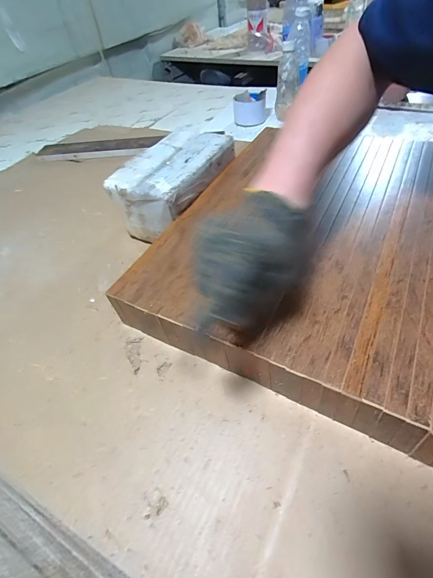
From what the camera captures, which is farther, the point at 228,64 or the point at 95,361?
the point at 228,64

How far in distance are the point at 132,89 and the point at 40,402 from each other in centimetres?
110.1

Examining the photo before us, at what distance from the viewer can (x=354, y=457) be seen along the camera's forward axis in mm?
273

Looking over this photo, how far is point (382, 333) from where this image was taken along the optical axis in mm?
276

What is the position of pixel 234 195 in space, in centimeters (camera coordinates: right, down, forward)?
(2.9, -14.3, 45.6)

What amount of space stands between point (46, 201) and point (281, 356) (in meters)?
0.588

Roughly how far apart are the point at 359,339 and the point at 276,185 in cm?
16.2

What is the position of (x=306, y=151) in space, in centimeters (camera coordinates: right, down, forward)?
(8.9, -13.7, 29.2)

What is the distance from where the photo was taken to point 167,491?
28.2cm

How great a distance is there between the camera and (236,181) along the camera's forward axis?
0.485 metres

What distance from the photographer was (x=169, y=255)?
390 mm

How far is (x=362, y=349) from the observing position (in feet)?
0.885

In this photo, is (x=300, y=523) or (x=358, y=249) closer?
(x=300, y=523)

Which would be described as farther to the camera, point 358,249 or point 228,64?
point 228,64

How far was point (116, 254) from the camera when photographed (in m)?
0.503

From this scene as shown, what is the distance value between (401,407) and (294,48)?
29.90 inches

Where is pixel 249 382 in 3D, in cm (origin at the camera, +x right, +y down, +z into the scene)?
(3.6, 9.5, 33.2)

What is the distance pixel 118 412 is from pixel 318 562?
8.27 inches

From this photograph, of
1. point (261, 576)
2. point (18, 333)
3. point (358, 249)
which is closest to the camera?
point (261, 576)

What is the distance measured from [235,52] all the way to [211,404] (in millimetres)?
1602

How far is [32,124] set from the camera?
3.104 feet

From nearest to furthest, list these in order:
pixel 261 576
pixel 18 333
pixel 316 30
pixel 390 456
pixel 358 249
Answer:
1. pixel 261 576
2. pixel 390 456
3. pixel 358 249
4. pixel 18 333
5. pixel 316 30

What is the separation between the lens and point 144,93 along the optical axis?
1.025m
